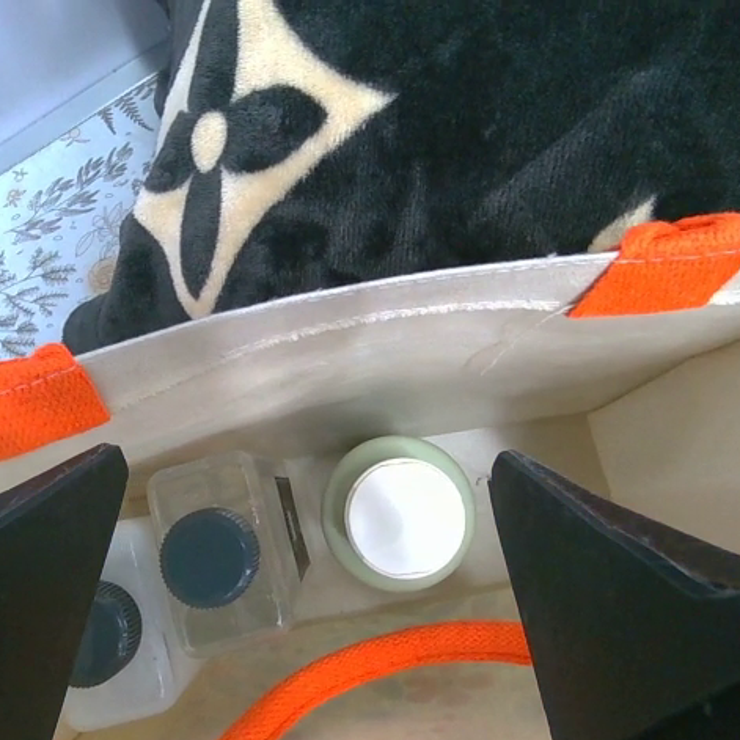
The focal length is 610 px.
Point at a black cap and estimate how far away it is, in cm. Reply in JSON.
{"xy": [211, 545], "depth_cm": 21.8}
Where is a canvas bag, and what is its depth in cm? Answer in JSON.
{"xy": [673, 412], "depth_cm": 29.2}
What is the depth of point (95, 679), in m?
0.21
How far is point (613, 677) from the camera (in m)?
0.09
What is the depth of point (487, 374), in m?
0.26
